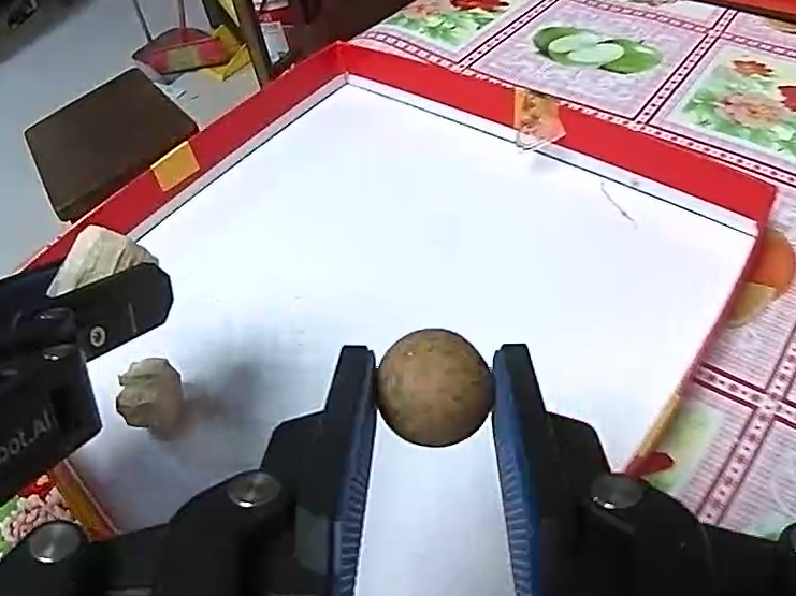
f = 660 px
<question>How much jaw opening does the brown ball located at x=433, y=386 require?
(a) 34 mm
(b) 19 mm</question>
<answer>(b) 19 mm</answer>
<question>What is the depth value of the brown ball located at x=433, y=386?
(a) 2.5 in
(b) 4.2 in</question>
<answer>(b) 4.2 in</answer>
